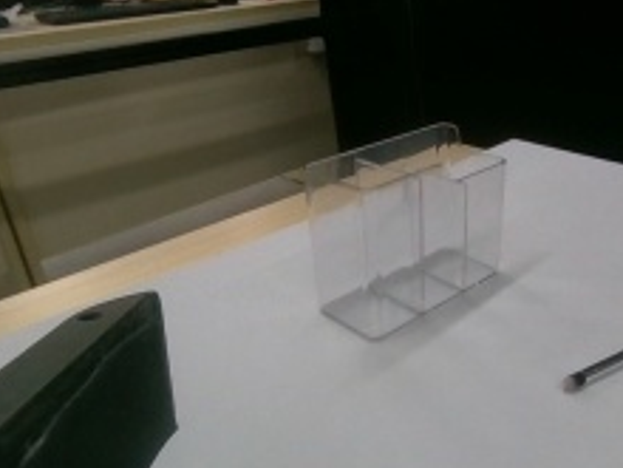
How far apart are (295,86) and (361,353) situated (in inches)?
60.33

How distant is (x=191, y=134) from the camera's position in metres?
1.660

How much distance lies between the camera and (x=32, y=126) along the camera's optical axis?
1.435m

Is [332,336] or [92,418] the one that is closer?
[92,418]

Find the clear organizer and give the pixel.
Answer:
(409, 228)

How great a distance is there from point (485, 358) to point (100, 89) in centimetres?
134.7

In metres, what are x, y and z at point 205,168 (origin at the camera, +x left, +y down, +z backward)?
(0.277, -0.172, -1.712)

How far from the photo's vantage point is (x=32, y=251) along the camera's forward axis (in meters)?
1.510

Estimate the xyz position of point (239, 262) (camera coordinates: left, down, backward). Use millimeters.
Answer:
(55, 23, -490)

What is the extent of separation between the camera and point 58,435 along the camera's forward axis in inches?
2.61

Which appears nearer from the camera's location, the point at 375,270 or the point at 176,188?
the point at 375,270

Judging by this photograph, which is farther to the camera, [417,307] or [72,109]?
[72,109]

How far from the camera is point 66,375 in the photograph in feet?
0.234

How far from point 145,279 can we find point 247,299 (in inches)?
4.68

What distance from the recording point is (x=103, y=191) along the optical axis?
1.566 m

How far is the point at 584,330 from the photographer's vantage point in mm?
359

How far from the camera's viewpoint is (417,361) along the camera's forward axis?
0.351 metres

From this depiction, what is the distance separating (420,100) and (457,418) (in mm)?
1286
